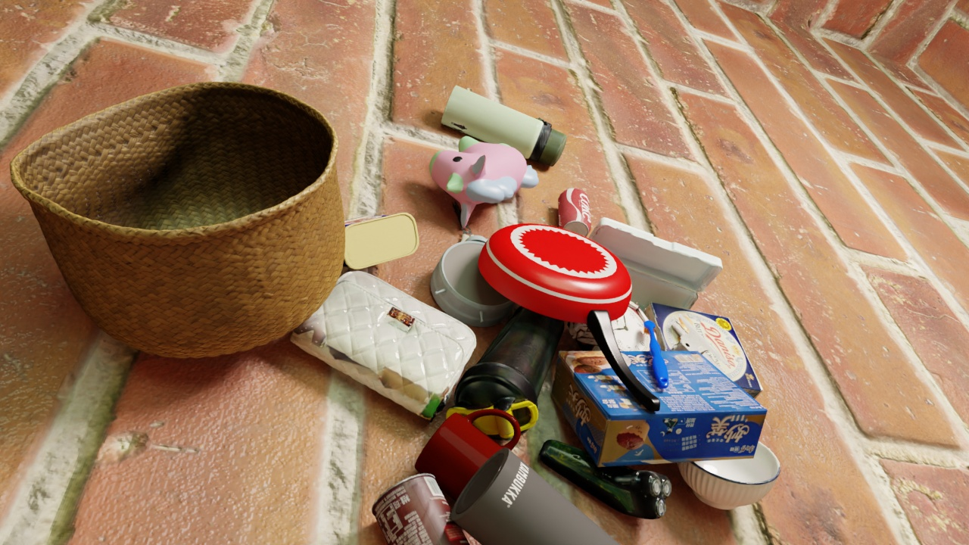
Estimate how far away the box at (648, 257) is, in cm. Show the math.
Opposite edges: (590, 233), (715, 277)
Actual span ≈ 19.8 cm
Apparent span = √((715 − 590)² + (277 − 233)²) = 133 px
Focal length ≈ 690 px
Depth = focal length × actual span ÷ apparent span = 690 × 19.8 ÷ 133 = 102.7 cm
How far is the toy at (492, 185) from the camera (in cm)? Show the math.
Opposite edges: (446, 193), (517, 150)
Actual span ≈ 13.4 cm
Apparent span = √((517 − 446)² + (193 − 150)²) = 83 px
Depth = focal length × actual span ÷ apparent span = 690 × 13.4 ÷ 83 = 111.4 cm
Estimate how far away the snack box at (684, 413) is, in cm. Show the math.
Opposite edges: (556, 407), (765, 407)
Actual span ≈ 25.2 cm
Apparent span = 765 − 556 = 209 px
Depth = focal length × actual span ÷ apparent span = 690 × 25.2 ÷ 209 = 83.2 cm
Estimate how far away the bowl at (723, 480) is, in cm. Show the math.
Opposite edges: (687, 484), (779, 460)
Actual span ≈ 11.4 cm
Apparent span = √((779 − 687)² + (484 − 460)²) = 95 px
Depth = focal length × actual span ÷ apparent span = 690 × 11.4 ÷ 95 = 82.8 cm
